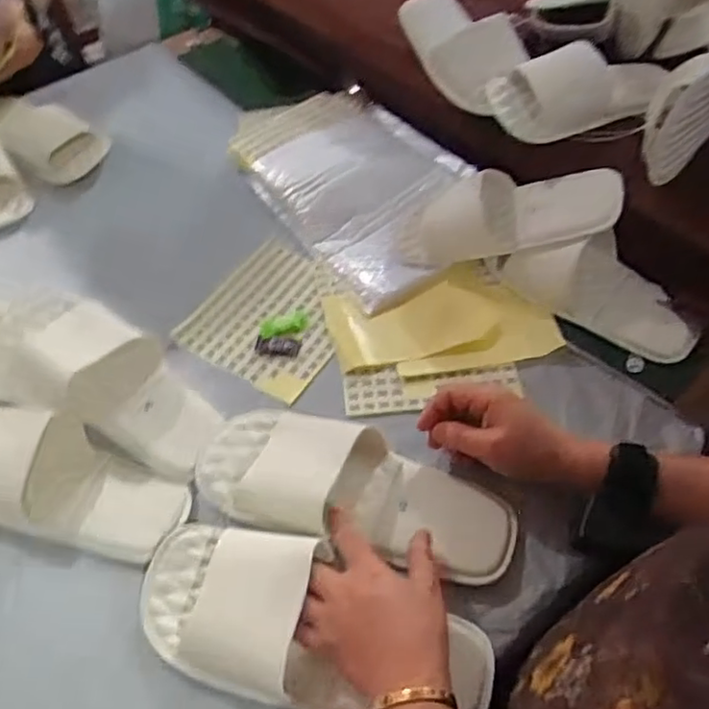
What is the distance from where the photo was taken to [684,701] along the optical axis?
0.253 m

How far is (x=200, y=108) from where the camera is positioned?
93.2 centimetres

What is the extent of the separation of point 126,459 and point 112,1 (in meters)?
1.150

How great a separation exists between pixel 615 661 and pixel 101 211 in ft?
2.476

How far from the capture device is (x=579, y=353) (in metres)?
0.656

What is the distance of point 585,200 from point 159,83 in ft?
2.083

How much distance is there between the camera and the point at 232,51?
3.537 feet

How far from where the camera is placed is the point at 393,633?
44.0 cm

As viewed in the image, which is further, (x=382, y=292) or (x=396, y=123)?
(x=396, y=123)

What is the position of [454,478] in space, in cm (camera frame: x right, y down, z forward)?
(8.8, 10.9, 58.5)

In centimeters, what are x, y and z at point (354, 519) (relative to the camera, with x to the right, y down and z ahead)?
(0.0, 13.6, 55.2)

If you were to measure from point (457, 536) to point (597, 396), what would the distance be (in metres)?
0.201

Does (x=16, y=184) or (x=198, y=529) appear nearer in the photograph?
(x=198, y=529)

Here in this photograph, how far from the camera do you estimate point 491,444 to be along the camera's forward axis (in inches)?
21.11

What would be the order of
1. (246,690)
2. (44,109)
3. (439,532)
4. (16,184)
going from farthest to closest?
(44,109) → (16,184) → (439,532) → (246,690)

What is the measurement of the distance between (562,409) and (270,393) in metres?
0.278

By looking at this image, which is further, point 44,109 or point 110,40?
point 110,40

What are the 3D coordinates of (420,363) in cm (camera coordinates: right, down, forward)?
(6.5, 0.9, 65.6)

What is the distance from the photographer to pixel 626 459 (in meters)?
0.542

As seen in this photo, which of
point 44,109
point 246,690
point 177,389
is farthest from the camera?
point 44,109

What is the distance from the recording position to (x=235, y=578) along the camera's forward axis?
508 mm

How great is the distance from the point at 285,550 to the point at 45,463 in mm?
230

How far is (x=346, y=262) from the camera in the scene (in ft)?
2.452
